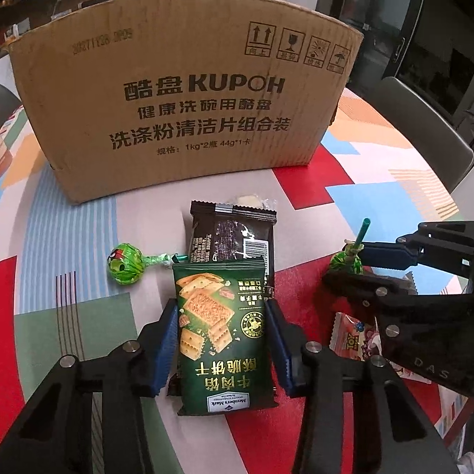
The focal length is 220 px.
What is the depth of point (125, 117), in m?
0.113
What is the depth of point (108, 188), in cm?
16.1
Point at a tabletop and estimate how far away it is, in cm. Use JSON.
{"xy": [42, 233], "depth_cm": 15.0}
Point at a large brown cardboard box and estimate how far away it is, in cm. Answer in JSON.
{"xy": [185, 98], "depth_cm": 11.6}
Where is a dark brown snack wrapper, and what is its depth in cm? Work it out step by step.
Position in the image: (236, 237)
Edges: (190, 238), (273, 247)
Span in pixels = sqrt((273 - 190)^2 + (247 - 238)^2) = 83 px
True span: about 5.3 cm
Distance from the camera = focal length * true span / span in pixels = 220 * 5.3 / 83 = 14.0 cm
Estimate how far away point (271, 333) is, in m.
0.101
